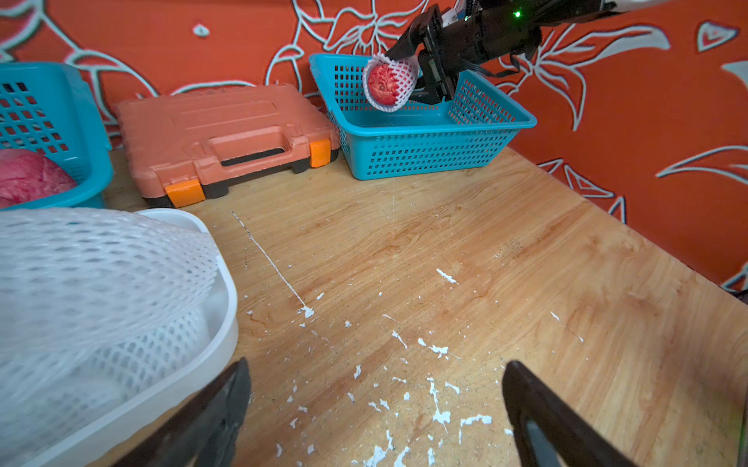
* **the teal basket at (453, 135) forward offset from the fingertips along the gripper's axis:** 35.3 centimeters
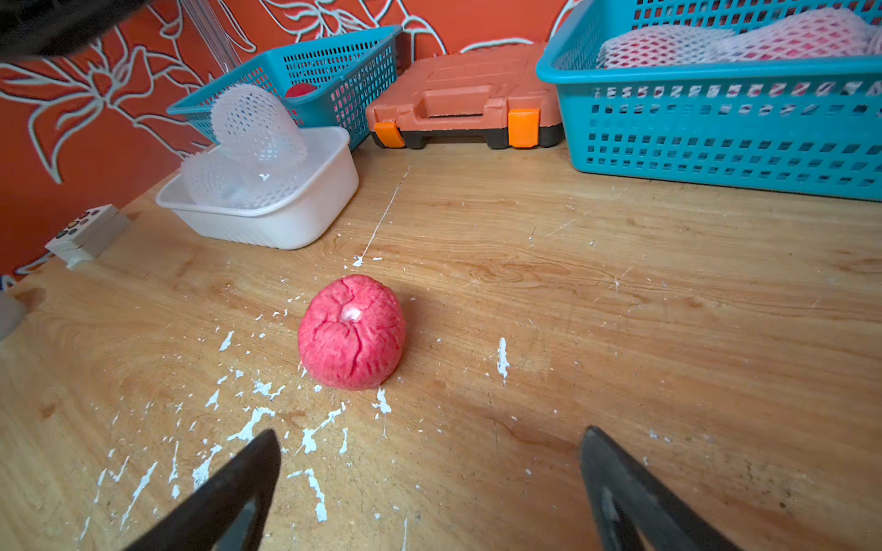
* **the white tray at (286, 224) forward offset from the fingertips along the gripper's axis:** 24.7 centimeters
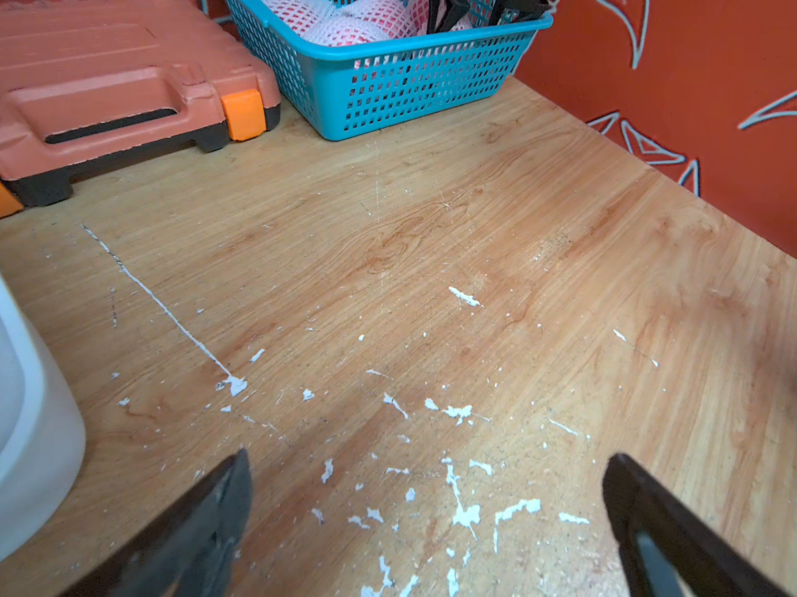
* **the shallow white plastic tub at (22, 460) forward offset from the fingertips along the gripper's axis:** 2.6 centimeters
